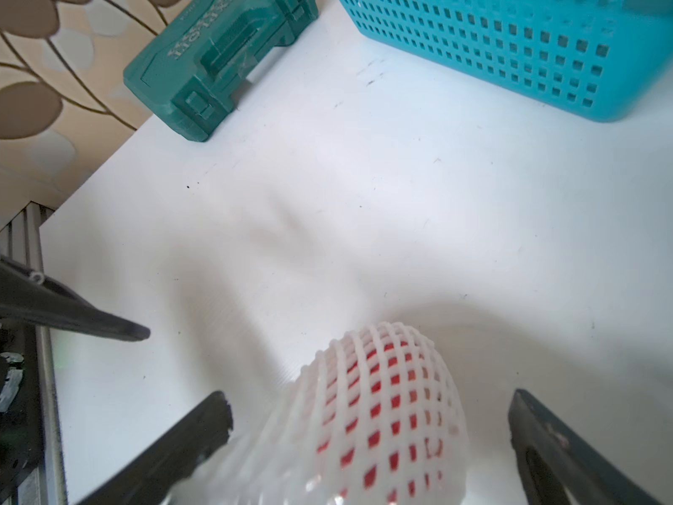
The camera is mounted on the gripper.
Q1. Can you tell me the distance from the gripper's fingers to the green tool case seen at [185, 76]?
A1. ~15 inches

